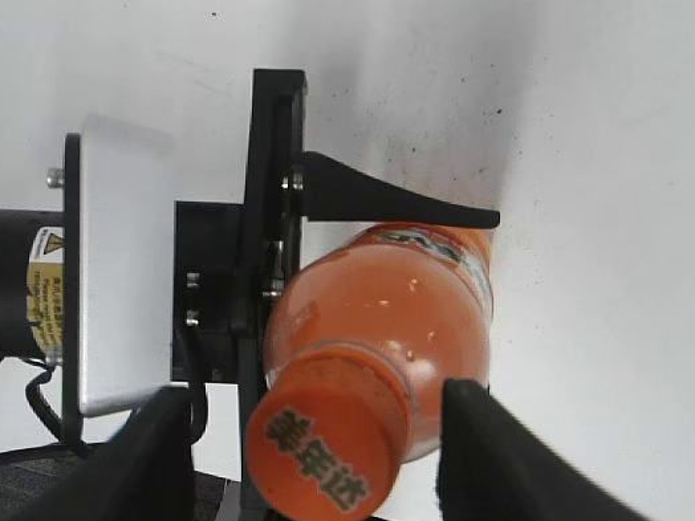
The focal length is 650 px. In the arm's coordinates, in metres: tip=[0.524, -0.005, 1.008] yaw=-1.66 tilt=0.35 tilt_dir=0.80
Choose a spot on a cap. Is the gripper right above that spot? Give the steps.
Cap: at (324, 452)
Going straight down, the gripper lands at: (317, 430)
Offset right in the picture ≈ 0.003 m
Offset up in the picture ≈ 0.000 m
Picture right, in the arm's axes = (cos(yaw), sin(yaw)) = (cos(-1.66), sin(-1.66)) = (-0.089, -0.996)
Picture up, in the arm's axes = (-sin(yaw), cos(yaw)) = (0.996, -0.089)
Move = offset right * picture right + offset up * picture up = 0.003 * (-0.089, -0.996) + 0.000 * (0.996, -0.089) = (0.000, -0.003) m
New position = tip + move = (0.524, -0.005) + (0.000, -0.003) = (0.524, -0.008) m
Length of the move = sqrt(0.000^2 + (-0.003)^2) = 0.003 m
Lined up (within 0.02 m)? 0.003 < 0.02, so yes
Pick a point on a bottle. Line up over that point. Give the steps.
Bottle: at (406, 310)
Going straight down, the gripper lands at: (317, 430)
Offset right in the picture ≈ 0.012 m
Offset up in the picture ≈ 0.016 m
Picture right, in the arm's axes = (cos(yaw), sin(yaw)) = (cos(-1.66), sin(-1.66)) = (-0.089, -0.996)
Picture up, in the arm's axes = (-sin(yaw), cos(yaw)) = (0.996, -0.089)
Move = offset right * picture right + offset up * picture up = 0.012 * (-0.089, -0.996) + 0.016 * (0.996, -0.089) = (0.015, -0.013) m
New position = tip + move = (0.524, -0.005) + (0.015, -0.013) = (0.539, -0.018) m
Length of the move = sqrt(0.015^2 + (-0.013)^2) = 0.01985 m
Lined up before the move (within 0.02 m)? 0.01985 < 0.02, so yes
